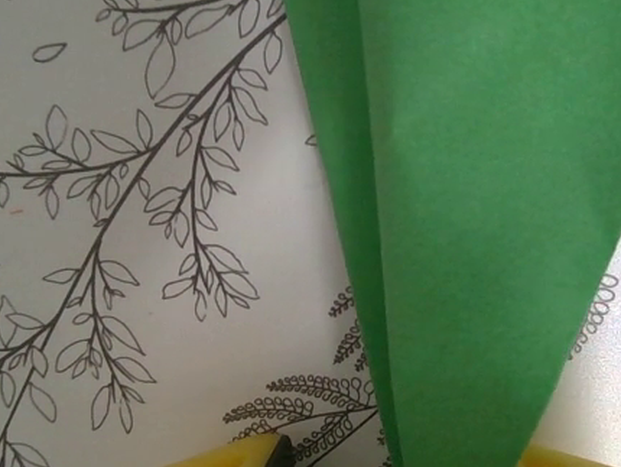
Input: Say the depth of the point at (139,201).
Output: 94 millimeters
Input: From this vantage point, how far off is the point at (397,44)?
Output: 78 millimeters
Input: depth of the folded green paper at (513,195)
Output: 76 millimeters
